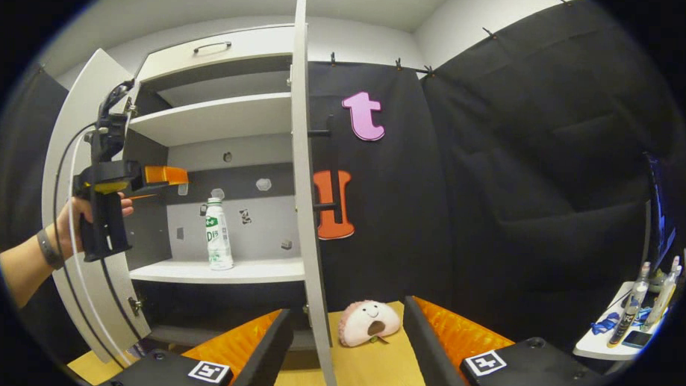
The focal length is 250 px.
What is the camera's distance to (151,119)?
1.475 ft

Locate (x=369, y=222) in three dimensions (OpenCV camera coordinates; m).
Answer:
(0.114, 0.146, 1.021)

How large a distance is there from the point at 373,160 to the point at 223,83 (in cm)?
71.4

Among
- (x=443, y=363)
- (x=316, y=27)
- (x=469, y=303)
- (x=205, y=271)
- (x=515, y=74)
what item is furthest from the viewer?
(x=316, y=27)

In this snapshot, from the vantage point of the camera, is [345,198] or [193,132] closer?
[193,132]

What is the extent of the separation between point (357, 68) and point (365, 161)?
604 mm

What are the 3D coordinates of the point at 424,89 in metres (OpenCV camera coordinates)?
(0.462, -0.675, 1.189)

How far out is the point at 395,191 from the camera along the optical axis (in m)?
1.054

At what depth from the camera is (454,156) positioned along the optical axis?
1.051 metres

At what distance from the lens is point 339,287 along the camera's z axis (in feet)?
3.235

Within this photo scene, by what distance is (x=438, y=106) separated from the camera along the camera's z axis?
1125 millimetres

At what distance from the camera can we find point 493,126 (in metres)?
0.841

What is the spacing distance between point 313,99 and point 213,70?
1.868 ft

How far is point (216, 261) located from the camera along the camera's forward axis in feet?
1.832

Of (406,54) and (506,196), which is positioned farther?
(406,54)

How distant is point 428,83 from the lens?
1.171m

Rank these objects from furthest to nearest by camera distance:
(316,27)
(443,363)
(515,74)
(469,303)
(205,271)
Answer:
(316,27)
(469,303)
(515,74)
(205,271)
(443,363)

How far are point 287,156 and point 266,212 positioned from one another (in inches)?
9.30

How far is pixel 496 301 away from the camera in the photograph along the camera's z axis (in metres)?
0.773

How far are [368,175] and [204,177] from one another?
67.6 centimetres

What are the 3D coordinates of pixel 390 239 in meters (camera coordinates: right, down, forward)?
(0.211, 0.233, 1.030)

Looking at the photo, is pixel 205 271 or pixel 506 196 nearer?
pixel 205 271

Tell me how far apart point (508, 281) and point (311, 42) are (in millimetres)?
2048
